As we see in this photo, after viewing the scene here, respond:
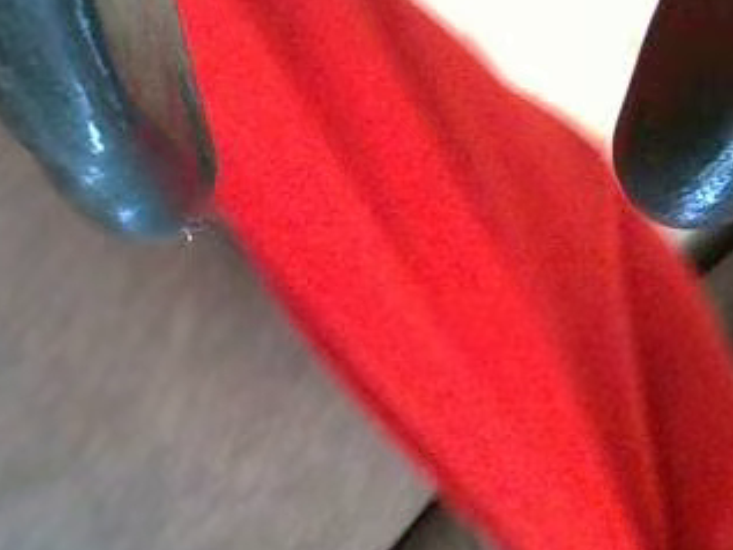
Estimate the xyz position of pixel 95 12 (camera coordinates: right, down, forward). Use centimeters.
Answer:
(-1.8, -1.8, 6.1)

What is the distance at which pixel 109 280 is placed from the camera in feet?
1.213

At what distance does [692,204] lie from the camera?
9.4 cm

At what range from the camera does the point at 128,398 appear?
0.394 metres

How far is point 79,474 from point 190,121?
13.29 inches

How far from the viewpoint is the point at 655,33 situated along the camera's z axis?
0.092 metres

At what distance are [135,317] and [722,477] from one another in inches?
10.07

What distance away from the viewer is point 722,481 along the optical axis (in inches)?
7.90

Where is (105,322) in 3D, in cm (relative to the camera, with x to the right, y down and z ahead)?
(-10.6, 1.9, 37.2)

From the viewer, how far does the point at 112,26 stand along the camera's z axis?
6.4 cm

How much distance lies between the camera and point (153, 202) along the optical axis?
8.6 cm

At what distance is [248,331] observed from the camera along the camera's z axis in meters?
0.445

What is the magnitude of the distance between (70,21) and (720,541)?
187 mm
